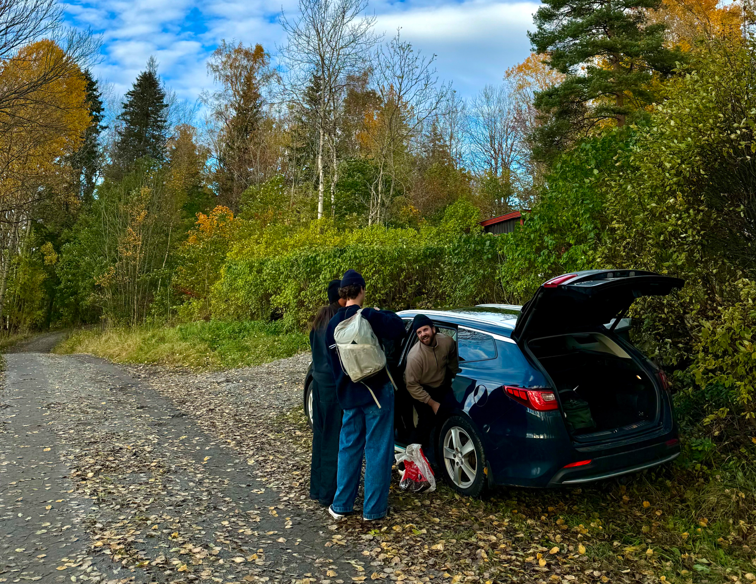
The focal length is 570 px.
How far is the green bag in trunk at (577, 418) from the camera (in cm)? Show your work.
Edge pixels: (574, 398), (583, 429)
Actual span ≈ 27.8 cm
Apparent span = √((583 − 574)² + (429 − 398)²) = 32 px
Distance = focal length × actual span / apparent span = 570 × 27.8 / 32 = 495.2 cm
